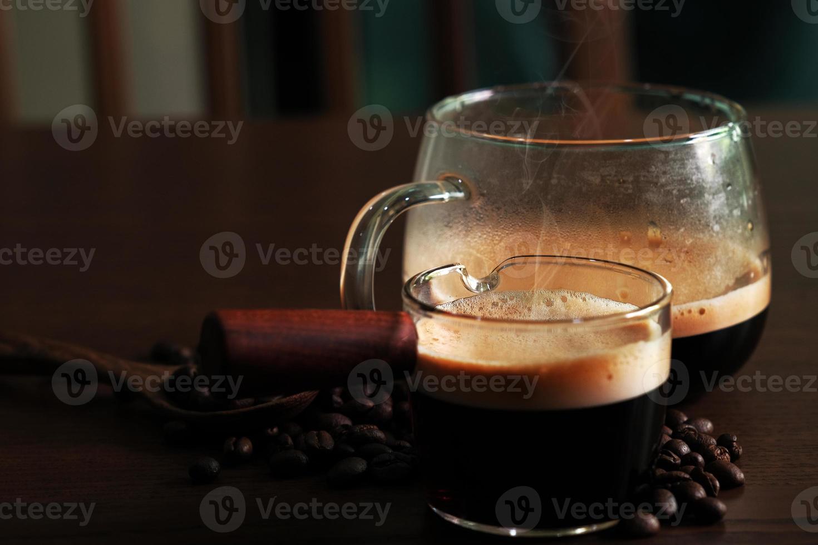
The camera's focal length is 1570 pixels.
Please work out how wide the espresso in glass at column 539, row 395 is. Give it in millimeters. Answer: 71 mm
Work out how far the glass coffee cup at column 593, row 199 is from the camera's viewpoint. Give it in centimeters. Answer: 44.2 cm
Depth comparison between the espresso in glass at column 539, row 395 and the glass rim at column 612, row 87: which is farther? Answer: the glass rim
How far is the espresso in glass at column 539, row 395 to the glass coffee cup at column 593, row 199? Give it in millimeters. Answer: 81 mm
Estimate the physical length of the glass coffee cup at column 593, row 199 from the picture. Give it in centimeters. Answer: 11.3 cm
